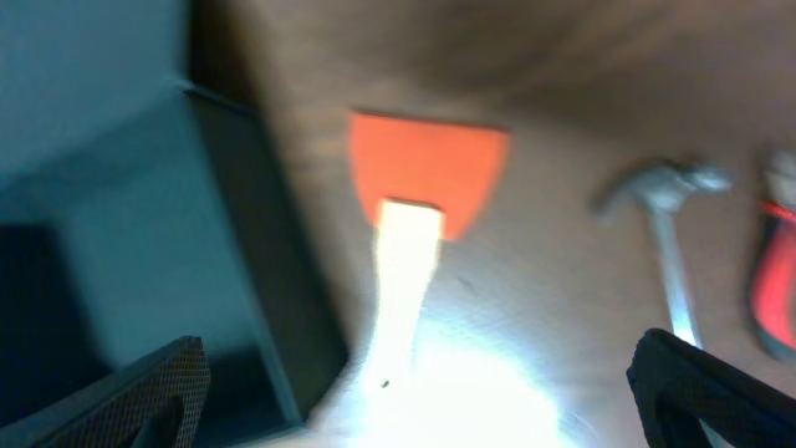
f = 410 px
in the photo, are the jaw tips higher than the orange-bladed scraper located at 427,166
no
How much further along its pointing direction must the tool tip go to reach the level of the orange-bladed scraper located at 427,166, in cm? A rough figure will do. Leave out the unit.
18
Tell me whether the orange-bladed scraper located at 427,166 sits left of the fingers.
no
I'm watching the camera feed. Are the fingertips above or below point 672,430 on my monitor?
above
